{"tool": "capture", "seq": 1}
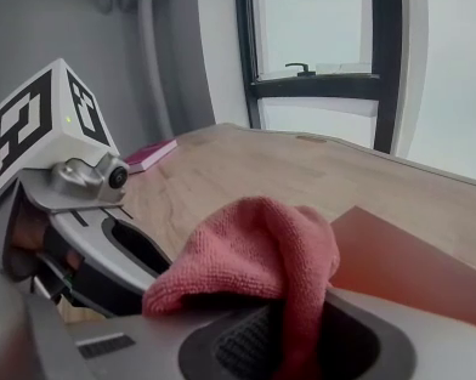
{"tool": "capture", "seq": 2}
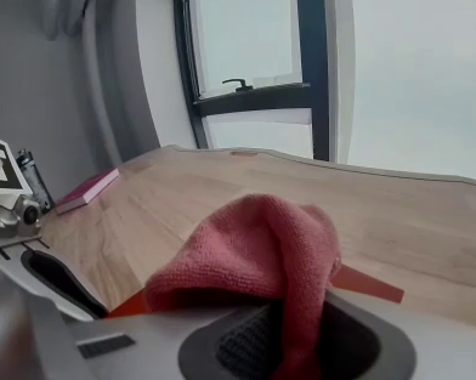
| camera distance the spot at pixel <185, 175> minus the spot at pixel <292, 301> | 441 mm. |
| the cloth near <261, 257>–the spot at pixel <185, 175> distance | 461 mm. |
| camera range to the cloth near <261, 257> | 88 mm. |
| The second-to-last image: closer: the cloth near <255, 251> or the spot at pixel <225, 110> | The cloth near <255, 251>. |
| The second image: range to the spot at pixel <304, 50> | 578 mm. |
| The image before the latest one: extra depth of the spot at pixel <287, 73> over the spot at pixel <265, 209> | 875 mm. |
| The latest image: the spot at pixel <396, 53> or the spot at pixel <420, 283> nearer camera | The spot at pixel <420, 283>. |
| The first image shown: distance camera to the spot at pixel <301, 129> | 1031 mm. |
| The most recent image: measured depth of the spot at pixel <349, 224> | 199 mm. |
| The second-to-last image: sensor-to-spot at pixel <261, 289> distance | 80 mm. |
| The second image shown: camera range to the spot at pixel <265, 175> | 396 mm. |
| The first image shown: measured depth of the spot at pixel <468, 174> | 341 mm. |
